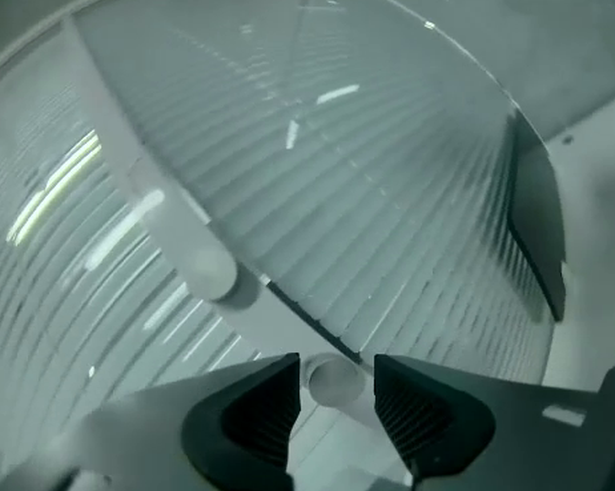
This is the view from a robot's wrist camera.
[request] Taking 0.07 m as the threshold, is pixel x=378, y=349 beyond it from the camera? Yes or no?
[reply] yes
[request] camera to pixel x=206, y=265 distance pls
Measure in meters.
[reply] 0.120 m
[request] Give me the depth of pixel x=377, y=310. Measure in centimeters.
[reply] 15.6 cm
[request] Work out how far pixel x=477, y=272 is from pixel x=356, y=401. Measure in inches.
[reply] 8.1 in
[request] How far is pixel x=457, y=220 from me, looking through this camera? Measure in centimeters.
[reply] 20.9 cm
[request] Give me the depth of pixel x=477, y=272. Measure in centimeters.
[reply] 19.2 cm
